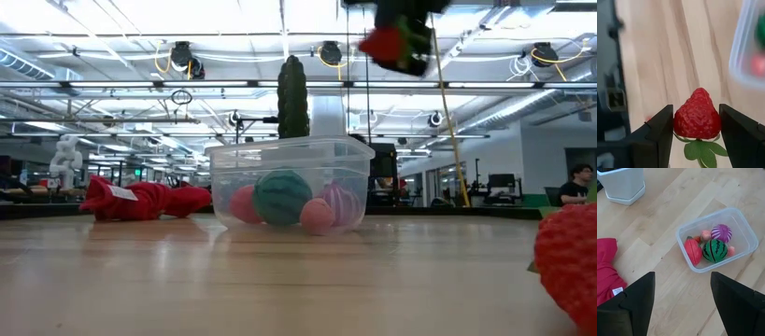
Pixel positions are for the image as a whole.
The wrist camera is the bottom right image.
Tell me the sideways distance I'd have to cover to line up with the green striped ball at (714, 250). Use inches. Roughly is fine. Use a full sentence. The TCP must translate sideways to align with the green striped ball at (714, 250), by 4 in to the right.
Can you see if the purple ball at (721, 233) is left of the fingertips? No.
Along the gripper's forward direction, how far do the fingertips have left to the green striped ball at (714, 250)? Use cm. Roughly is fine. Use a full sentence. The approach-axis offset between the TCP and the green striped ball at (714, 250) is 25 cm.
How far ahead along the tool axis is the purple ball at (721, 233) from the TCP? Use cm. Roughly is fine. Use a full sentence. The purple ball at (721, 233) lies ahead of the gripper tips, along the gripper axis, by 30 cm.
